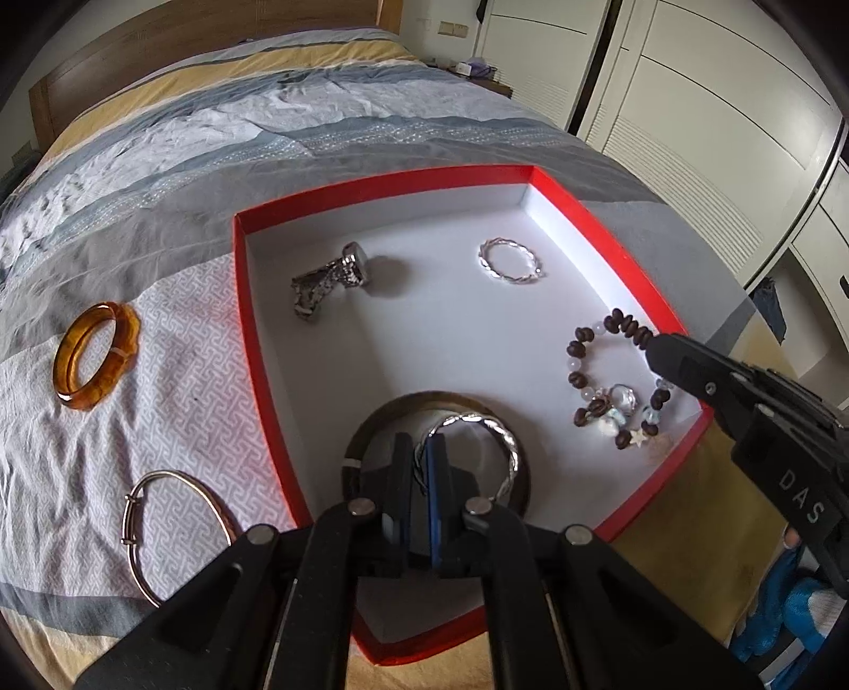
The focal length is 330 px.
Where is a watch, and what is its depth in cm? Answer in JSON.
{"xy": [329, 278], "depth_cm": 16.4}
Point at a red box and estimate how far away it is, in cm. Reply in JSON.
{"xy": [255, 339], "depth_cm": 11.3}
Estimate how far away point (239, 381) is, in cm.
13.4
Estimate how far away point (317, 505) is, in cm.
10.6
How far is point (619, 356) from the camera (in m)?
0.170
